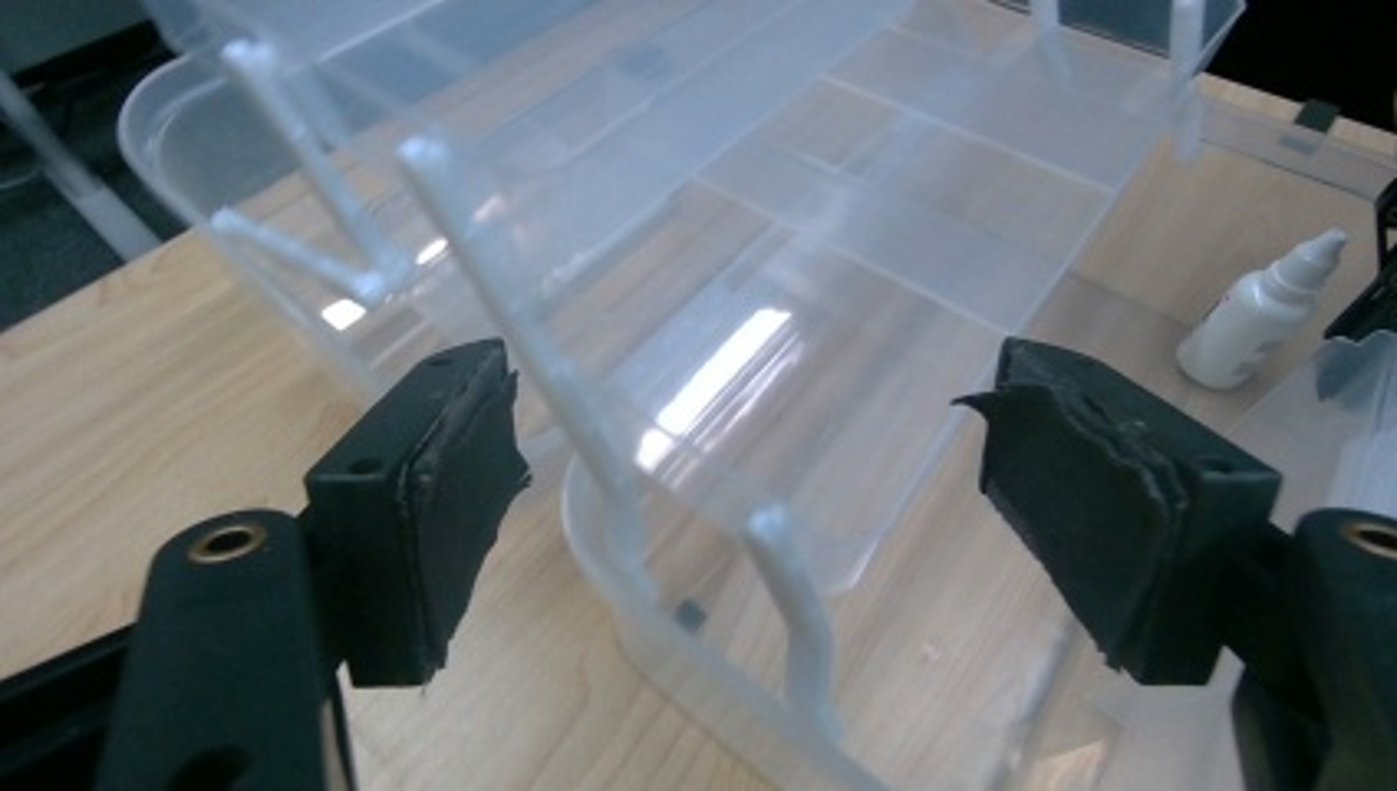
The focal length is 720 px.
- Does the small white dropper bottle measure wider than 2 cm across? True or false?
- true
- What is the length of the small white dropper bottle at its widest or tallest, whichever is longer? Reply in plain English.
- 8.6 cm or so.
